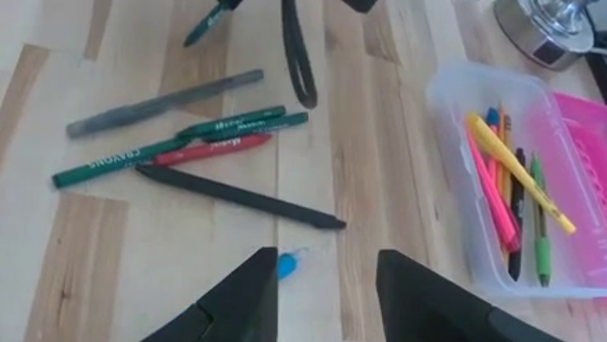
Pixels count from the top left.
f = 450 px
Input: How far from the camera would you say the spot at (403, 228) is in inches? A rough figure will do.
Output: 14 in.
Input: How far from the camera would you say the spot at (342, 182) is in inches? A rough figure will do.
Output: 13 in.
Input: How far from the camera would you say the spot at (239, 175) is in inches? A rough figure will do.
Output: 12 in.
Input: How far from the camera would you say the spot at (334, 323) is in inches? A rough figure will do.
Output: 11 in.
Input: How far from the camera would you say the spot at (346, 291) is in inches? A rough figure will do.
Output: 12 in.
Input: How far from the camera would you say the spot at (600, 294) is in inches? A rough figure will do.
Output: 14 in.
Input: Give the depth of the spot at (575, 213) relative to the camera. (Unit: inches) A rough figure will do.
Output: 16 in.
Input: Estimate the true distance between the spot at (342, 182) and the spot at (600, 294). (Unit: inches) A rough figure will do.
Output: 9 in.
